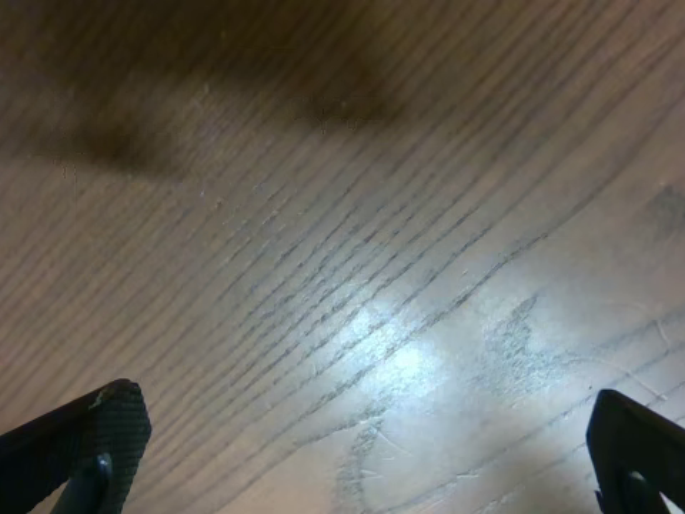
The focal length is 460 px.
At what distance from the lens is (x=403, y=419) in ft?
0.590

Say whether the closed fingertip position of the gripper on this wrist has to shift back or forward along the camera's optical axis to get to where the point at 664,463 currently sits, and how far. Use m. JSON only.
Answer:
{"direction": "back", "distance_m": 0.025}

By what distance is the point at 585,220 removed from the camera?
15.2 centimetres

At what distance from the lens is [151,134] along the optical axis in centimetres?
14.0

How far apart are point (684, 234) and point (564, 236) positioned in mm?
43

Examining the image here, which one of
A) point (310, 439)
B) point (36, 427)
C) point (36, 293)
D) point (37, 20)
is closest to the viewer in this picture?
point (36, 427)

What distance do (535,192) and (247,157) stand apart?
93 mm

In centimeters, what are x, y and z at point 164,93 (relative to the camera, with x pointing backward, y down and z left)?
(-13.5, -4.7, 5.1)

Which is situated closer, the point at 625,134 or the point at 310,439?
the point at 625,134

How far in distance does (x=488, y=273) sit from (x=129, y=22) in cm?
13.3

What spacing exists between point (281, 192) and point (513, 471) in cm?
15.0

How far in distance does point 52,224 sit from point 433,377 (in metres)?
0.140

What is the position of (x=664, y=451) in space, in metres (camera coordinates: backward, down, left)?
(-0.070, 0.031, -0.050)

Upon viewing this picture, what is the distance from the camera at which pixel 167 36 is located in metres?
0.130

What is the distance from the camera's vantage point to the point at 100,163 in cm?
14.2

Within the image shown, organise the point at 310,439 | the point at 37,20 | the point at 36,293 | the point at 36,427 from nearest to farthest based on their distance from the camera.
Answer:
the point at 36,427 → the point at 37,20 → the point at 36,293 → the point at 310,439

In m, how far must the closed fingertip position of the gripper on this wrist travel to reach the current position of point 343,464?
0.104

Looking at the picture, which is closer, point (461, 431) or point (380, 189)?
point (380, 189)

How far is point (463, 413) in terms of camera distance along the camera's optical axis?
17.9 cm

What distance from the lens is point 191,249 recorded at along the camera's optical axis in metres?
0.153

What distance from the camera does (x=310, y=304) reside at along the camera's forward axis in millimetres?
161

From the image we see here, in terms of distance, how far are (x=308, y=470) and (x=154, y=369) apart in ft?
0.240

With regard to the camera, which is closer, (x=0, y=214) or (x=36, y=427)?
(x=36, y=427)

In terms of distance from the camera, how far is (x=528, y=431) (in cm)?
18.4

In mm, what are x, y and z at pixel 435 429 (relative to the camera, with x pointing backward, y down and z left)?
(-182, 68, -37)

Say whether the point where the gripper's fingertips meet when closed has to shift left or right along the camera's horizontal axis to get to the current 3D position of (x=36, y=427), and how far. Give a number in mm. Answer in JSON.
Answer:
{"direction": "left", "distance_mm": 50}

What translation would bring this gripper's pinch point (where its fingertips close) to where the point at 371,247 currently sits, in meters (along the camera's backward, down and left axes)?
(-0.059, -0.038, -0.006)
